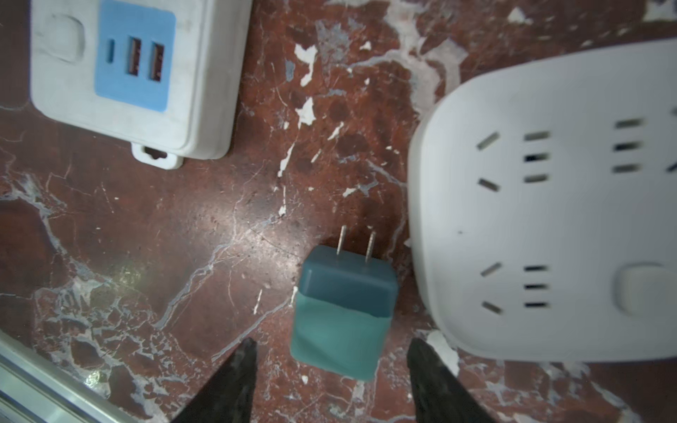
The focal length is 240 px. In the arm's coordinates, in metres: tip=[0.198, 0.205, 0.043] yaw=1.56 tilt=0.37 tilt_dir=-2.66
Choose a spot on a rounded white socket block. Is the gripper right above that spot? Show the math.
Rounded white socket block: pixel (549, 219)
Where the gripper would land: (330, 334)
Error right in the image ≈ 0.075 m
Error up in the image ≈ 0.050 m
Image right, in the arm's axes = (cos(yaw), sin(yaw)) = (cos(1.56), sin(1.56)) = (0.011, 1.000)
Image up, in the arm's axes = (-sin(yaw), cos(yaw)) = (-1.000, 0.011)
Move = error right × image right + error up × image up = 0.075 × (0.011, 1.000) + 0.050 × (-1.000, 0.011) = (-0.049, 0.076) m
Target = tip + move = (0.198, 0.205) + (-0.049, 0.076) = (0.149, 0.281) m
Distance to move = √((-0.049)² + 0.076²) = 0.090 m
Lined up (within 0.02 m)? 0.090 ≥ 0.02, so no
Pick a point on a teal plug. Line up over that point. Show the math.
Teal plug: pixel (344, 311)
Where the gripper would land: (330, 334)
Error right in the image ≈ 0.006 m
Error up in the image ≈ 0.010 m
Image right, in the arm's axes = (cos(yaw), sin(yaw)) = (cos(1.56), sin(1.56)) = (0.011, 1.000)
Image up, in the arm's axes = (-sin(yaw), cos(yaw)) = (-1.000, 0.011)
Move = error right × image right + error up × image up = 0.006 × (0.011, 1.000) + 0.010 × (-1.000, 0.011) = (-0.010, 0.006) m
Target = tip + move = (0.198, 0.205) + (-0.010, 0.006) = (0.188, 0.211) m
Distance to move = √((-0.010)² + 0.006²) = 0.012 m
Lined up before the move (within 0.02 m)? 0.012 < 0.02, so yes
